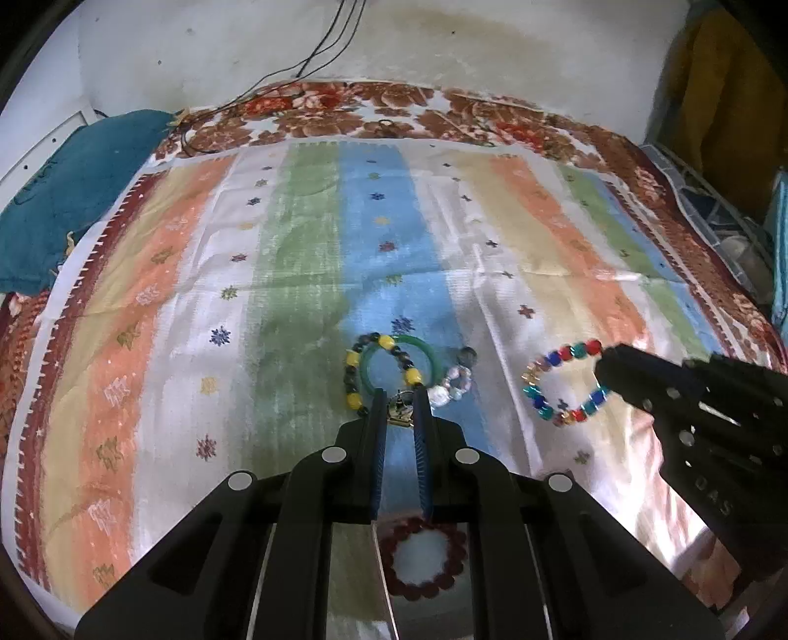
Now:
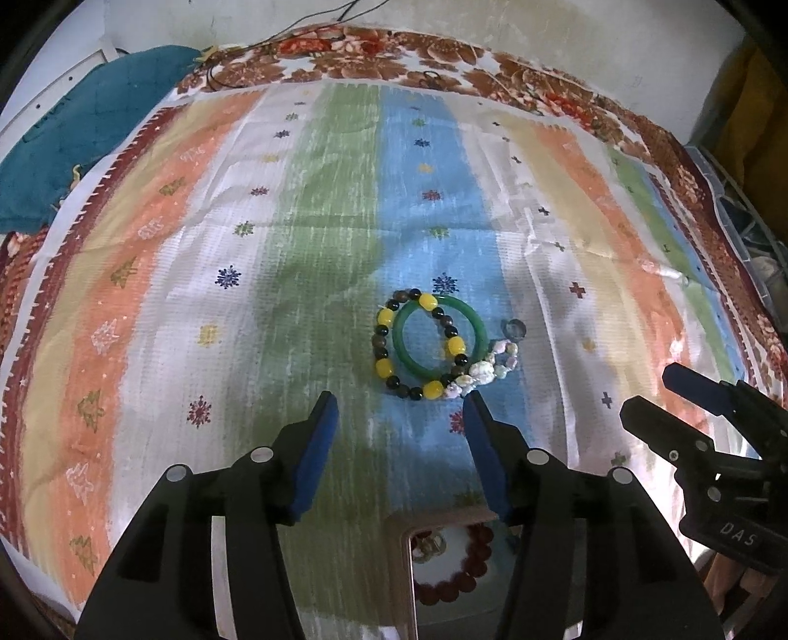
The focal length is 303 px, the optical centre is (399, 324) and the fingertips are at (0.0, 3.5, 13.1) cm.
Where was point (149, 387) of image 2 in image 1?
[161, 431]
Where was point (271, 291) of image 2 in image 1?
[256, 346]
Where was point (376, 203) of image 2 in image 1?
[339, 259]
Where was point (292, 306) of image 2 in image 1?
[275, 357]
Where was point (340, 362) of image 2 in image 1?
[318, 399]
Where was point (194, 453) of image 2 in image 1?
[204, 483]
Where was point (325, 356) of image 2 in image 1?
[305, 395]
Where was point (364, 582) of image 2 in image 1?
[355, 582]
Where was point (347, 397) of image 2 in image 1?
[326, 427]
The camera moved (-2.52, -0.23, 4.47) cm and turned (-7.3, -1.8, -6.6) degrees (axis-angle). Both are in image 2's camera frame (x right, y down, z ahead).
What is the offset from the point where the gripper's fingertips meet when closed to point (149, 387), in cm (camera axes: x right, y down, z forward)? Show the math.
Match in image 1: (161, 431)
Lens distortion: too large to triangulate
Depth by eye ≈ 17.0 cm
Right of the camera ≈ -19.2 cm
Down from the camera ≈ 4.8 cm
From the fingertips = (right, down, depth) − fingertips = (-19.2, 4.8, 17.0) − (0.0, 3.5, 13.1) = (-19.2, 1.3, 3.9) cm
If I closed now, would that point be between the fingertips? no
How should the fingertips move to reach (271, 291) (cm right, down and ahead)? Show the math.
Match in image 1: (256, 346)
Lens distortion: small
With the camera's turn undone = (256, 346) rotated by (7.3, 1.8, 6.6) degrees = (268, 292)
Disparity in x = 268 − 271 = -3 px, too small to triangulate
Depth by eye ≈ 23.0 cm
Right of the camera ≈ -10.4 cm
Down from the camera ≈ -2.7 cm
From the fingertips = (right, down, depth) − fingertips = (-10.4, -2.7, 23.0) − (0.0, 3.5, 13.1) = (-10.4, -6.2, 9.9) cm
If I closed now, would that point be between the fingertips? no
